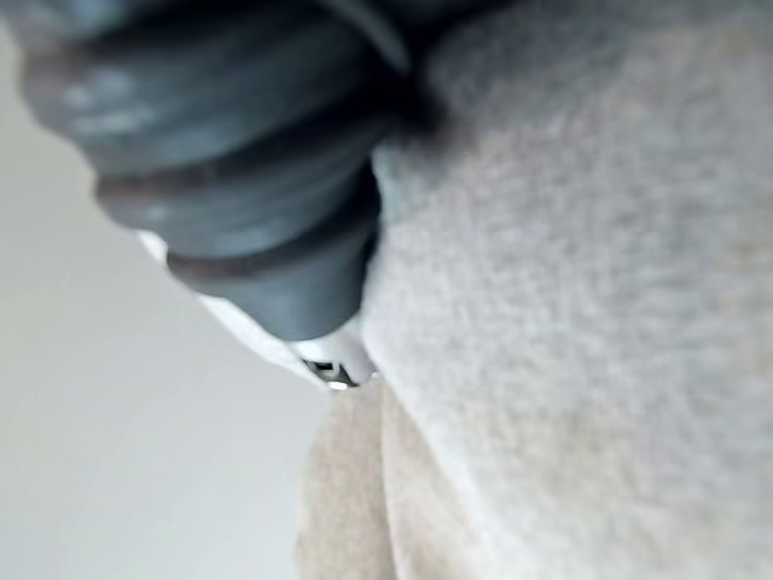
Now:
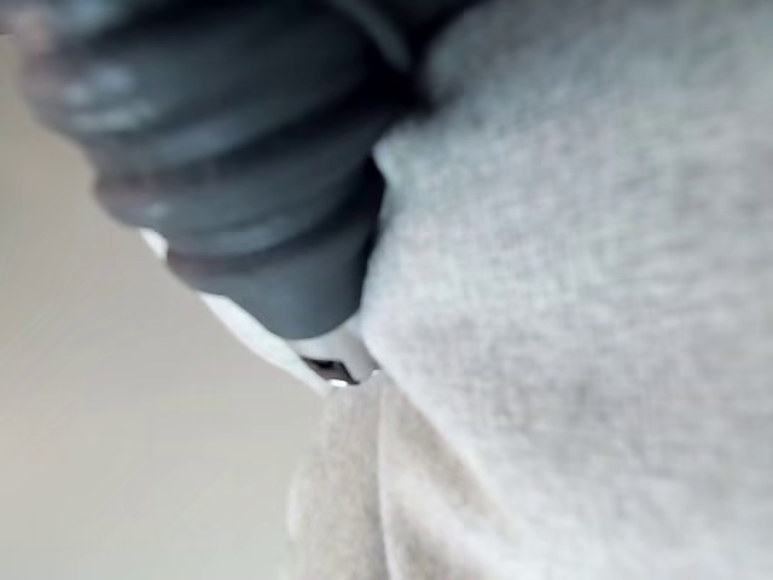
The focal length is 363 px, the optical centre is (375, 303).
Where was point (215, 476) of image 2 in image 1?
[174, 359]
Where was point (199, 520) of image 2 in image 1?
[166, 393]
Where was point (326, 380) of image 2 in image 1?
on the gripper
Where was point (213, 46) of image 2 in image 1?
on the gripper
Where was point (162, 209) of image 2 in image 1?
on the gripper
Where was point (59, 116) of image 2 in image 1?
on the gripper
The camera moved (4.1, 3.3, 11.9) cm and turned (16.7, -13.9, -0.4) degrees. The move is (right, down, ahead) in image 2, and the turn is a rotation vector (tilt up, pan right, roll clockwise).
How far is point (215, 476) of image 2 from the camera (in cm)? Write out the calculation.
Same point in image 1: (174, 359)
Lens distortion: small
Without the rotation = (174, 359) rotated by (-16.7, 13.9, 0.4) degrees = (265, 463)
Parallax in x = 265 − 215 = 50 px
Pixels from centre = 265 − 375 = -110 px
Depth = (focal length × move right − pixels from centre × move ahead) / parallax = (363 × 4.1 − (-110) × 11.9) / 50 = (1488.3 − (-1309)) / 50 = 2797.3 / 50 = 55.9 cm
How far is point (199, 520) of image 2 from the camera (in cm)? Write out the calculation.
Same point in image 1: (166, 393)
Lens distortion: small
Without the rotation = (166, 393) rotated by (-16.7, 13.9, 0.4) degrees = (253, 500)
Parallax in x = 253 − 199 = 54 px
Pixels from centre = 253 − 375 = -122 px
Depth = (focal length × move right − pixels from centre × move ahead) / parallax = (363 × 4.1 − (-122) × 11.9) / 54 = (1488.3 − (-1451.8)) / 54 = 2940.1 / 54 = 54.4 cm
